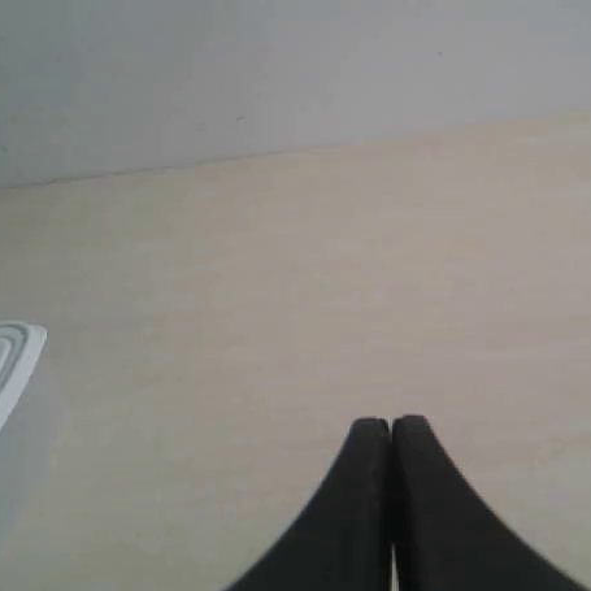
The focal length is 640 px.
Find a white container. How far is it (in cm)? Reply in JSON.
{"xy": [5, 464], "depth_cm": 36.3}
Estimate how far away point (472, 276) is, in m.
0.460
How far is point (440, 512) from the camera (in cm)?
8.3
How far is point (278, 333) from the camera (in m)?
0.431
